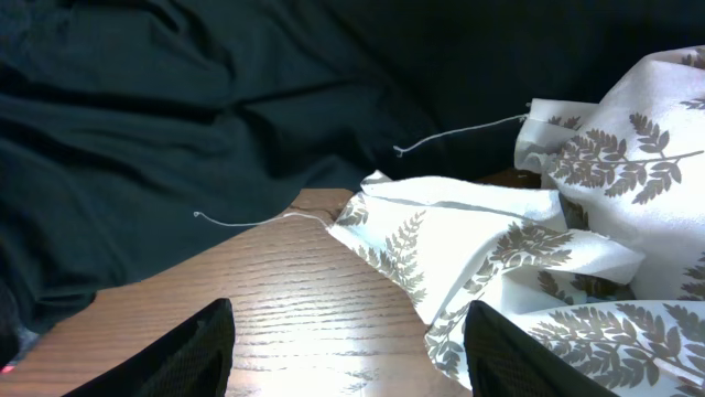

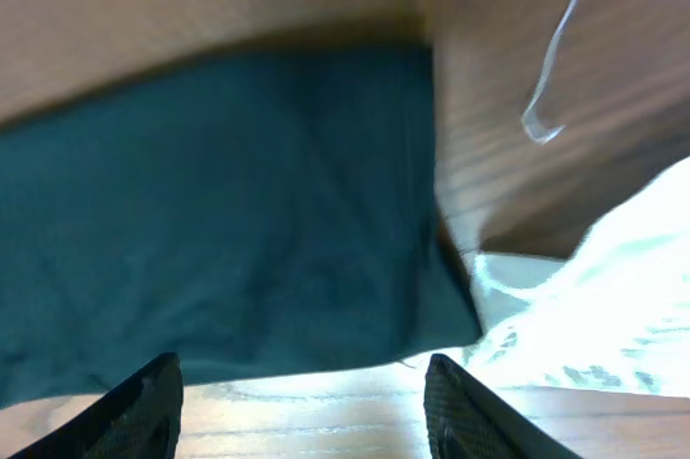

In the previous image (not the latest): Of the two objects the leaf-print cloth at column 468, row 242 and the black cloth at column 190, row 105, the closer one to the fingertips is the leaf-print cloth.
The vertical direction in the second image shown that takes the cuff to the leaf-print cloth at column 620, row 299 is down.
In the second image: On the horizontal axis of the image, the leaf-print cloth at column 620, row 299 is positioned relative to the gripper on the right.
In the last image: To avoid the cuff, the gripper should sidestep right.
